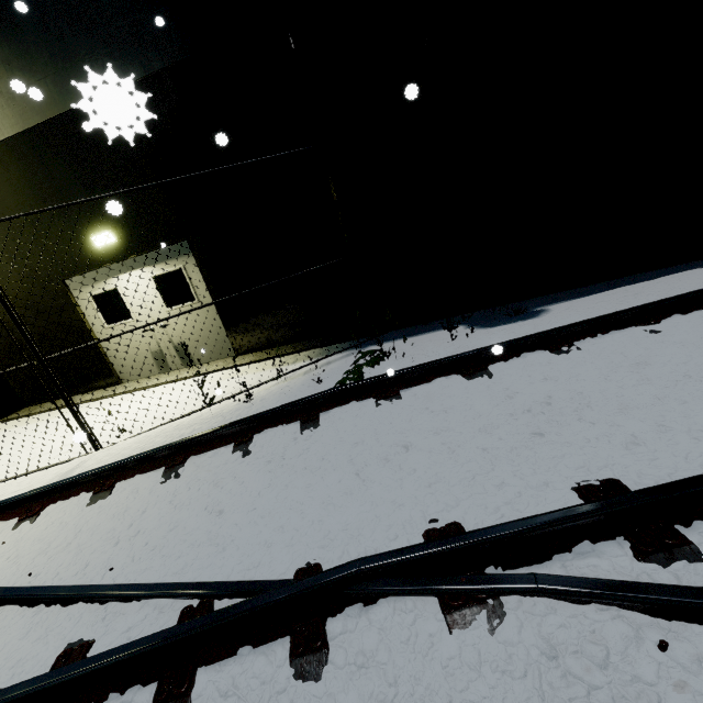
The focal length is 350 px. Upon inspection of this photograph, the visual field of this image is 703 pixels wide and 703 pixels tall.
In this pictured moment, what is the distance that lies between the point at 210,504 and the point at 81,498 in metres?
1.69

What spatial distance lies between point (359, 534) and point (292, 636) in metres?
0.62

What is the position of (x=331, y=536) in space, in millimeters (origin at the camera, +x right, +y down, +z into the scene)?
(-125, 1137, 2160)

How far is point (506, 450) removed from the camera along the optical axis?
2420 millimetres

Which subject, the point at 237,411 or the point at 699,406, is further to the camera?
the point at 237,411

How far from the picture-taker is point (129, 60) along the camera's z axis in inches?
224

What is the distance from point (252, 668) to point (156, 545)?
1.36m

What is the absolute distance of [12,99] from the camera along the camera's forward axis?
6090mm

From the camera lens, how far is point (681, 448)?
6.73 feet

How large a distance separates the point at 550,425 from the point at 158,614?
279 cm

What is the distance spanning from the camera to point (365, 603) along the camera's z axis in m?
1.72

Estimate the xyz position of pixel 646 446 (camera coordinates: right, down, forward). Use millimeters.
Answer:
(1794, 578, 2139)

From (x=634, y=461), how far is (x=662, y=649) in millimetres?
993

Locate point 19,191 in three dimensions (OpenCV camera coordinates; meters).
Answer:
(-6.31, -3.04, 6.68)

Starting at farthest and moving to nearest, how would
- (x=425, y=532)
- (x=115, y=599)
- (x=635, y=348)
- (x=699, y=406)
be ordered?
(x=635, y=348) → (x=699, y=406) → (x=115, y=599) → (x=425, y=532)

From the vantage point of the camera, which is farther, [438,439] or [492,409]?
[492,409]

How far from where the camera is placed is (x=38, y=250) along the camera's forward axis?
7.09 m

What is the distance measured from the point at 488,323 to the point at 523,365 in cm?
172

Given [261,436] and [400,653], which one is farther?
[261,436]

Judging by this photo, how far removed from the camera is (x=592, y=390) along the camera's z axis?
111 inches

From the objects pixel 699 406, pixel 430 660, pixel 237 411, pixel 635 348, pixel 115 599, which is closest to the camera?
pixel 430 660

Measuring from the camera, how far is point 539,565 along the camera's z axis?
1677 mm

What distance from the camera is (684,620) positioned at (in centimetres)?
137
